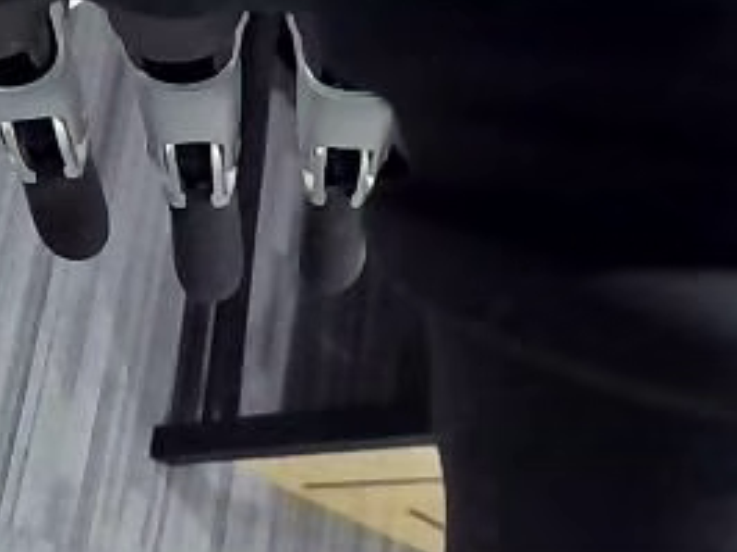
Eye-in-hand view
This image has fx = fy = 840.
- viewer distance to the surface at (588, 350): 6cm
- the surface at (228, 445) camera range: 91cm
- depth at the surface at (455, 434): 8cm
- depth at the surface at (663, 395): 6cm
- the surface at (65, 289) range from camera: 88cm
